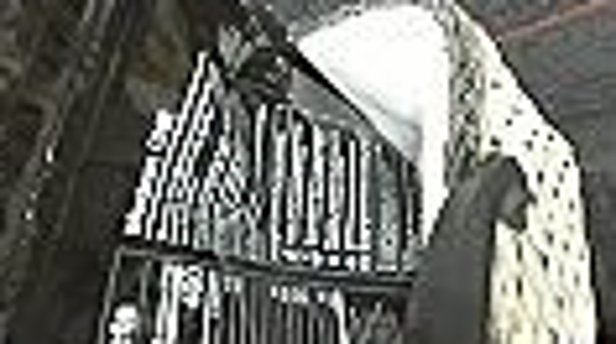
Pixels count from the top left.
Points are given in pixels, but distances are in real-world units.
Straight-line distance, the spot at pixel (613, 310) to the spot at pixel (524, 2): 49.5cm.
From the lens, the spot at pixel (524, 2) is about 74.1cm away.
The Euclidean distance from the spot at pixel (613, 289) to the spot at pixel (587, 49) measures 35.8cm.
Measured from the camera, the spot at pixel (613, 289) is 64.0cm away.
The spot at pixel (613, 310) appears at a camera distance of 63.8cm.
